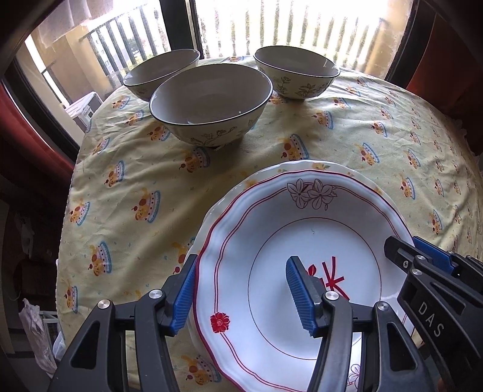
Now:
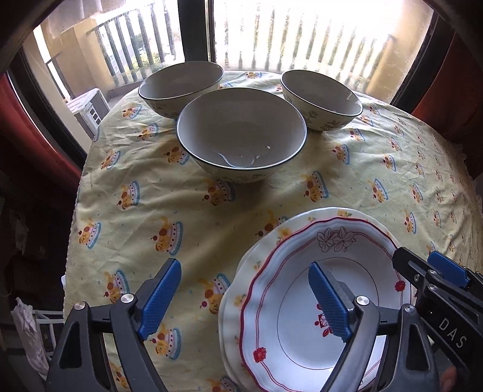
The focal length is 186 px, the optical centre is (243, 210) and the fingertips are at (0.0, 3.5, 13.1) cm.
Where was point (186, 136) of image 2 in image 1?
[160, 109]
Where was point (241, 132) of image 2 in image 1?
[214, 102]
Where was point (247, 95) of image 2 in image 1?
[217, 69]
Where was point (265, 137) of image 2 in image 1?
[235, 103]
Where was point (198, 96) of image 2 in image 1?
[173, 76]
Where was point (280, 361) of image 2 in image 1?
[250, 339]
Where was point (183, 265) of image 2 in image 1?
[158, 230]
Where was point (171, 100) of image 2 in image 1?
[150, 83]
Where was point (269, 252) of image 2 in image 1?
[231, 201]
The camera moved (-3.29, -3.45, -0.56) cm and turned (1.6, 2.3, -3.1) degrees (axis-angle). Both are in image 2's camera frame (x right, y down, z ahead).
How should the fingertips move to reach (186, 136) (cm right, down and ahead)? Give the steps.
Same point in image 1: (160, 109)
Lens distortion: too large to triangulate
Depth: about 16.0 cm
Right of the camera: about -5.4 cm
Down from the camera: about -7.0 cm
Offset = (right, down, depth) - fingertips = (-5.4, -7.0, 16.0) - (0.0, 3.5, 13.1) = (-5.4, -10.5, 2.9) cm
Between the fingers? no
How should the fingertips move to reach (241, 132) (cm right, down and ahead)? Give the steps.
Same point in image 1: (214, 102)
Lens distortion: too large to triangulate
Depth: about 20.2 cm
Right of the camera: about -0.2 cm
Down from the camera: about -9.1 cm
Offset = (right, down, depth) - fingertips = (-0.2, -9.1, 20.2) - (0.0, 3.5, 13.1) = (-0.2, -12.6, 7.1) cm
Between the fingers? no
